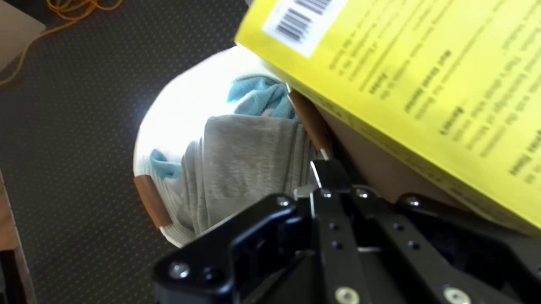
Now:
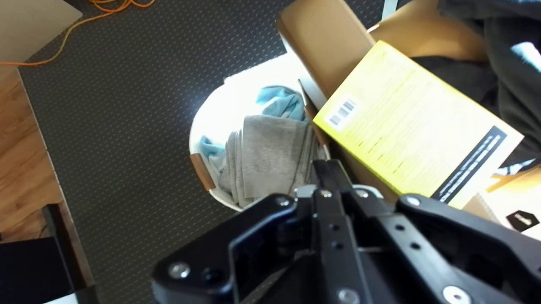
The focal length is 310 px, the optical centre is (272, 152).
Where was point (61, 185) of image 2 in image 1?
[18, 226]
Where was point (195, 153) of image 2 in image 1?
[142, 175]
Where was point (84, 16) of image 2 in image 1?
[47, 28]
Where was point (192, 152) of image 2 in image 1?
[138, 173]
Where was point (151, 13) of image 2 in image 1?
[117, 17]
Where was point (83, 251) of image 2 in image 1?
out of view
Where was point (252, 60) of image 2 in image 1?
hidden
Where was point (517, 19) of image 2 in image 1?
out of view
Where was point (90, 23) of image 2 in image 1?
[53, 35]
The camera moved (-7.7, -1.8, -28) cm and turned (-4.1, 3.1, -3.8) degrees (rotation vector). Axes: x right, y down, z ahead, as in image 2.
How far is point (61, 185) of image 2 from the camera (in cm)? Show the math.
Match in image 1: (18, 226)
Lens distortion: small
Without the rotation = (18, 226) rotated by (4.1, -3.1, 3.8) degrees = (-12, 188)
Disparity in x = -12 - 61 = -73 px
Pixels from centre = -12 - 272 = -284 px
Depth = (focal length * move right - pixels from centre * move ahead) / disparity = (310 * (-7.7) - (-284) * (-28)) / (-73) = (-2387 - 7952) / (-73) = -10339 / (-73) = 141.6 cm
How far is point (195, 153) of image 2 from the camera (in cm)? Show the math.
Match in image 1: (142, 175)
Lens distortion: small
Without the rotation = (142, 175) rotated by (4.1, -3.1, 3.8) degrees = (122, 144)
Disparity in x = 122 - 195 = -73 px
Pixels from centre = 122 - 272 = -150 px
Depth = (focal length * move right - pixels from centre * move ahead) / disparity = (310 * (-7.7) - (-150) * (-28)) / (-73) = (-2387 - 4200) / (-73) = -6587 / (-73) = 90.2 cm
